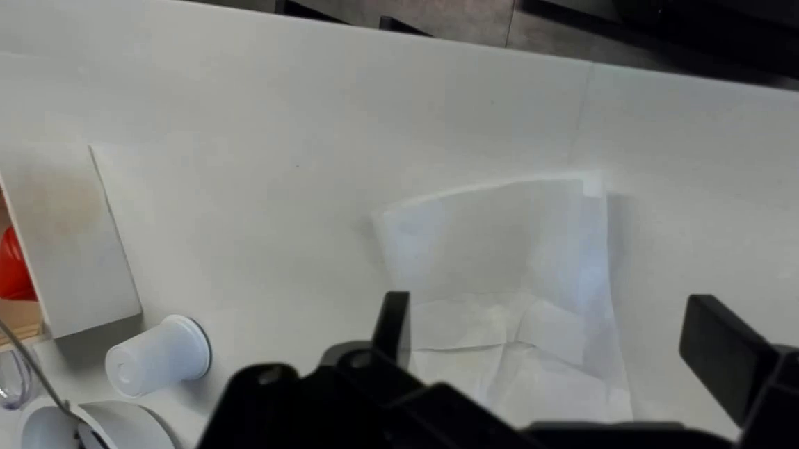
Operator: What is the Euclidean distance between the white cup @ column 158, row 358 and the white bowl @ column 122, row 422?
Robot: 69mm
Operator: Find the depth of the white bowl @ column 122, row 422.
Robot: 361mm
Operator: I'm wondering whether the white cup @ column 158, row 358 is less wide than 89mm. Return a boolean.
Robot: true
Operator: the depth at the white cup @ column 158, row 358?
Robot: 336mm
